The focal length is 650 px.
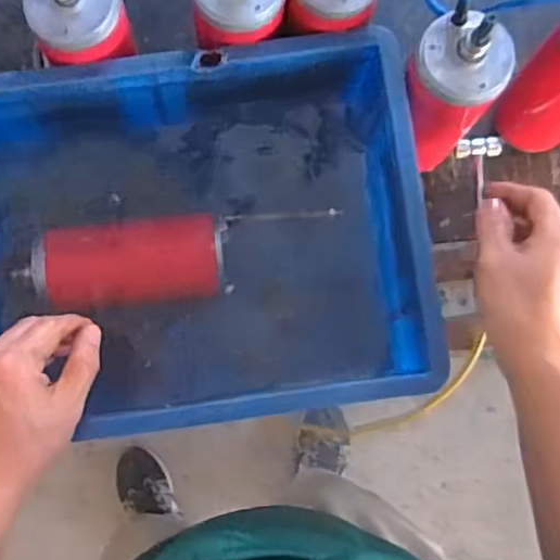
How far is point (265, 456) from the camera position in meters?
1.342

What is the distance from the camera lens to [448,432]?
53.01 inches

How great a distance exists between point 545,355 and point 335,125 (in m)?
0.274

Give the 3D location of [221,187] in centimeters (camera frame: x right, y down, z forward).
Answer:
(-5.2, -8.2, 57.8)

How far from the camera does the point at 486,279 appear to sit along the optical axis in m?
0.474

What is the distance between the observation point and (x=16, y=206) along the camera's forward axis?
56.8 cm

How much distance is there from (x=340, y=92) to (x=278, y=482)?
3.094 feet

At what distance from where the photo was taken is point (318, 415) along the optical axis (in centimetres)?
132.8

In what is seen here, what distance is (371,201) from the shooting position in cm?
61.1

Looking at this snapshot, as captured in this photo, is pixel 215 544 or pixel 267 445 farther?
pixel 267 445

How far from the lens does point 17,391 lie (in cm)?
42.3

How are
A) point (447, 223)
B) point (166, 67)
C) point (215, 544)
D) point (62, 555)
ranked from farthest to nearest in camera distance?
point (62, 555), point (447, 223), point (166, 67), point (215, 544)

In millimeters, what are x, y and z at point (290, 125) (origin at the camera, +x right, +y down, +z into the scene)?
(9, -138, 586)

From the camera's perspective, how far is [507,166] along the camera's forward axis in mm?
672

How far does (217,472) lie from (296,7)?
3.449 ft

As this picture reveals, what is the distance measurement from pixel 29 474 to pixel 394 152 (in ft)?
1.191

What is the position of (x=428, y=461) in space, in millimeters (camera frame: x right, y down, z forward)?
(303, 374, 1355)

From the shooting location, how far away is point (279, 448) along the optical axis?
133.6 centimetres

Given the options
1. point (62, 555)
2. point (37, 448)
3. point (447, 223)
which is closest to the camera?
point (37, 448)

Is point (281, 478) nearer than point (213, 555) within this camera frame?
No

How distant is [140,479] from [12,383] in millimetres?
937

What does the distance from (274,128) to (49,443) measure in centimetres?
32.4

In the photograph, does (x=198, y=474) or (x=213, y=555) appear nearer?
(x=213, y=555)
